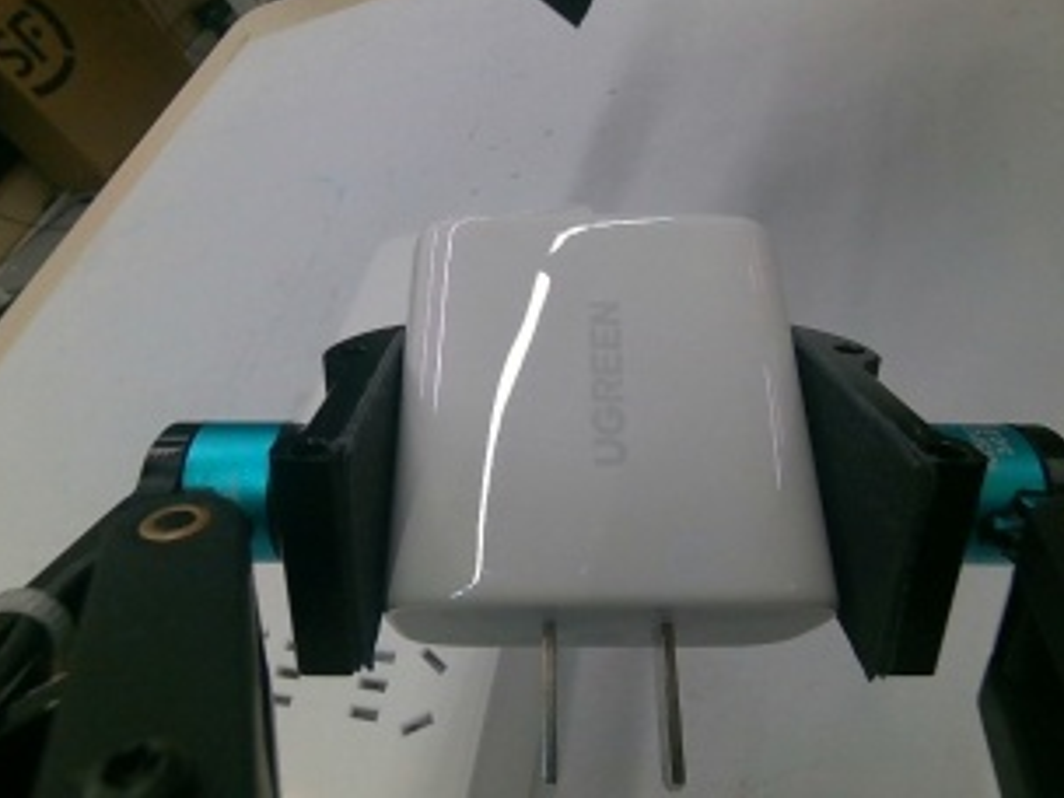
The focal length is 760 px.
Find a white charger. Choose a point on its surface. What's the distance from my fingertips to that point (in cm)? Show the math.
Where the fingertips would meet: at (590, 428), depth ≈ 11.4 cm
White charger: at (610, 519), depth ≈ 7.2 cm
Forward = object depth - fingertip depth = 7.2 - 11.4 = -4.2 cm
Right of the fingertips ≈ -0.2 cm
Down from the fingertips ≈ 0.6 cm
Distance = sqrt(forward^2 + right^2 + down^2) = sqrt((-4.2)^2 + (-0.2)^2 + 0.6^2) = 4.2 cm
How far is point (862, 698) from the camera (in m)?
0.16
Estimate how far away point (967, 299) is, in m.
0.21
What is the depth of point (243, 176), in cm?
43.3
